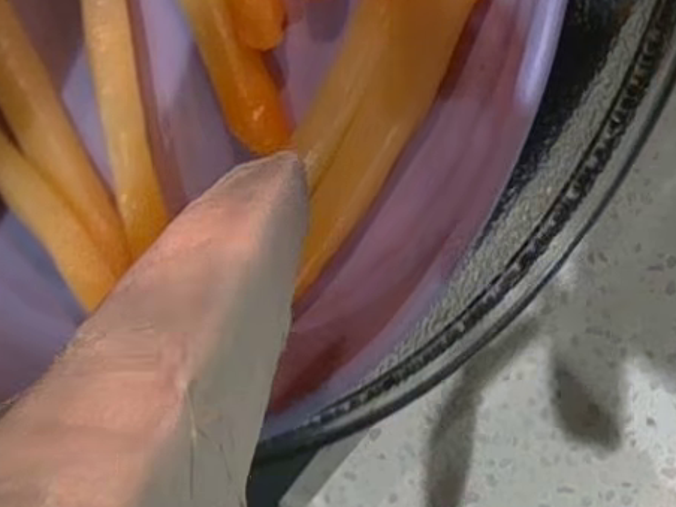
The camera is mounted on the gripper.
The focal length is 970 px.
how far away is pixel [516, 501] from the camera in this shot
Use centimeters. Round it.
24
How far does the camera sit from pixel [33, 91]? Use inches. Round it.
8
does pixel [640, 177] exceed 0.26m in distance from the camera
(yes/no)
No.
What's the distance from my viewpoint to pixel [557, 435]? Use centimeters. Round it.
23
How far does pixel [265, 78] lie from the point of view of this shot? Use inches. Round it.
7
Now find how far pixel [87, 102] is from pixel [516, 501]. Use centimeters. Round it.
14
